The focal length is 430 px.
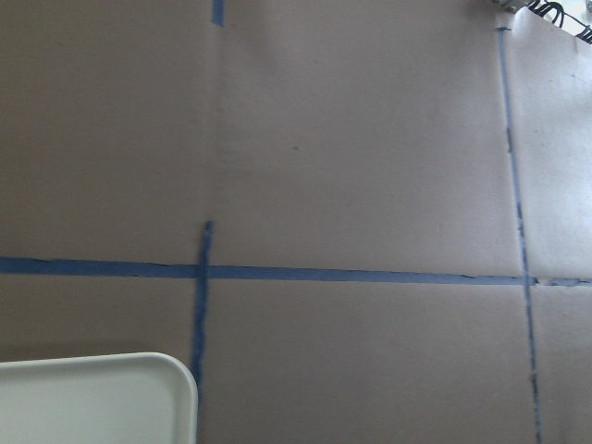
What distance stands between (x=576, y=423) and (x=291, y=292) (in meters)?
0.432

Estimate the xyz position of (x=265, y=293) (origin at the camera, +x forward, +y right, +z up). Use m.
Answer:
(0.338, -0.025, -0.054)

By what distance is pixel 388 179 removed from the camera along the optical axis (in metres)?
0.429

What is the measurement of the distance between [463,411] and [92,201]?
0.390 metres

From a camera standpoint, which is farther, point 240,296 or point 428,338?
point 428,338

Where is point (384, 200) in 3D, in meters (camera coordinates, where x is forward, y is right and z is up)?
(0.421, 0.086, 0.024)

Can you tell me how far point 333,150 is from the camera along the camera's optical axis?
0.398 m

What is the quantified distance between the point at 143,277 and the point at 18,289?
7.2 centimetres

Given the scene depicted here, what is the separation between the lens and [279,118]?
1.226 feet

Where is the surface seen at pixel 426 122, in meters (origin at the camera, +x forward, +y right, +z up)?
(0.473, 0.143, 0.112)

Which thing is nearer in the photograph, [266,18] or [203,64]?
[203,64]

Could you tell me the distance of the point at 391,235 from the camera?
0.418 m

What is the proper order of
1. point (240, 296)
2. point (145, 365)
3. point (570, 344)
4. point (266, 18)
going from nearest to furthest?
point (145, 365) < point (240, 296) < point (266, 18) < point (570, 344)

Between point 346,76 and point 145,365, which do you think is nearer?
point 145,365

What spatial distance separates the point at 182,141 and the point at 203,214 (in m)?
0.057

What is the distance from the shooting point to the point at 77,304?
10.64 inches

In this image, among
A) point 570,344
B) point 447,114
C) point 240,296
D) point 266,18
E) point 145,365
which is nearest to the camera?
point 145,365

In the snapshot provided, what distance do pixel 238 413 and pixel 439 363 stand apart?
0.701 feet

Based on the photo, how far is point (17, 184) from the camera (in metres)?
0.265

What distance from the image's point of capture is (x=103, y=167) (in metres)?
0.292

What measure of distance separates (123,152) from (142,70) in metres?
0.066

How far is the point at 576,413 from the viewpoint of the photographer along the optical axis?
0.528 meters

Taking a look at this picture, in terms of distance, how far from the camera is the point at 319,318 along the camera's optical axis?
36.0 centimetres
